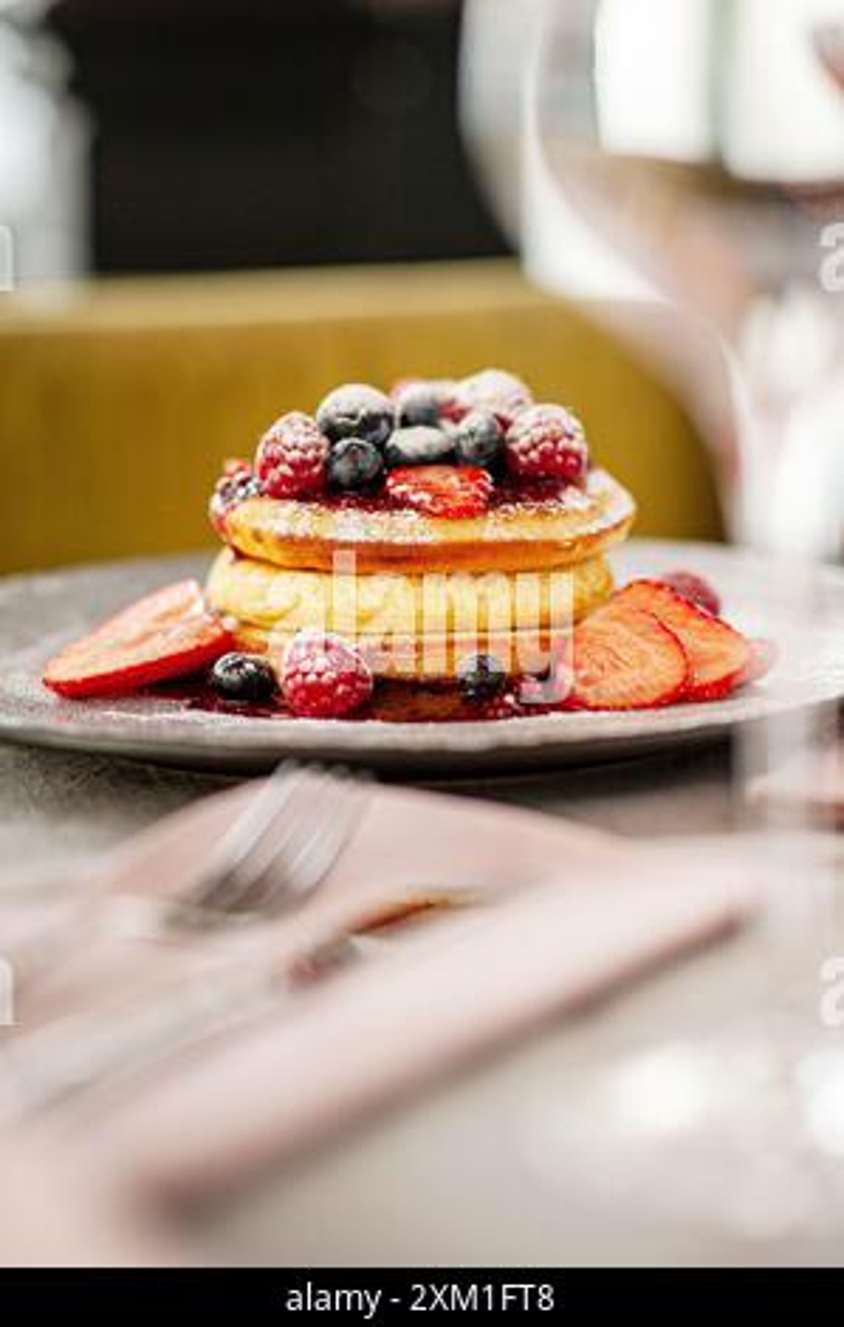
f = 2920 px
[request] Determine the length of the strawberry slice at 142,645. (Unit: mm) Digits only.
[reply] 46
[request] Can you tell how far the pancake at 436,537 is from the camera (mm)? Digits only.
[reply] 738
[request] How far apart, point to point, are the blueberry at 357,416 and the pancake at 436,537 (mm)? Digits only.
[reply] 38
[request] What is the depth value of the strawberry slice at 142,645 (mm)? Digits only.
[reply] 735
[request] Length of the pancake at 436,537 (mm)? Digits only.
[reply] 104
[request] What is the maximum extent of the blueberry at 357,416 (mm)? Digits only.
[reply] 19
